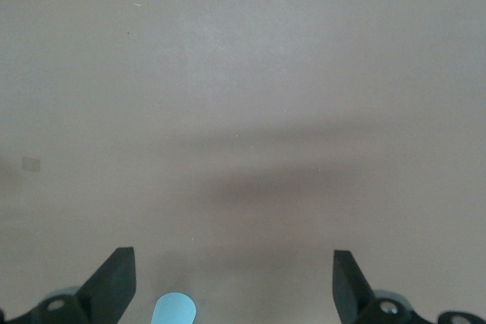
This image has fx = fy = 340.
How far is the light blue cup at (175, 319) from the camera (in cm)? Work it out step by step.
Real size ≈ 7.3 cm
Edge pixels: (152, 314), (192, 323)
Size in pixels = √((192 - 152)² + (323 - 314)²) = 41 px
Distance = focal length · real size / size in pixels = 340 · 7.3 / 41 = 60.5 cm
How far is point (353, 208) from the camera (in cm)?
59.5
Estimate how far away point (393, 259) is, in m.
0.613
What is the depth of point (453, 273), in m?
0.621
